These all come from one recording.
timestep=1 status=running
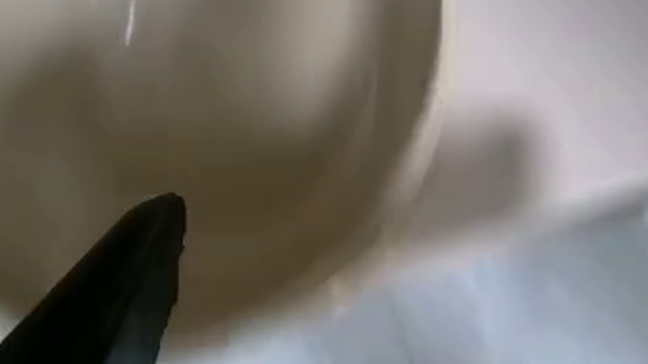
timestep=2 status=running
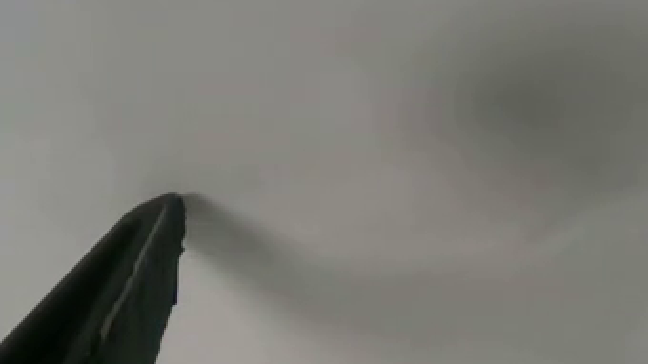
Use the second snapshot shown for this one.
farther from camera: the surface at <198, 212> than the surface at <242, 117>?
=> yes
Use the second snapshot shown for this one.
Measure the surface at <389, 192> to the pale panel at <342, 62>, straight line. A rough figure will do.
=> 6 cm
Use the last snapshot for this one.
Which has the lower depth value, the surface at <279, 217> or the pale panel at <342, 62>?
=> the pale panel at <342, 62>
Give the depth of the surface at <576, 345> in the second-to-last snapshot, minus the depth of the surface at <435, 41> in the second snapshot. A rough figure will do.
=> 43 cm
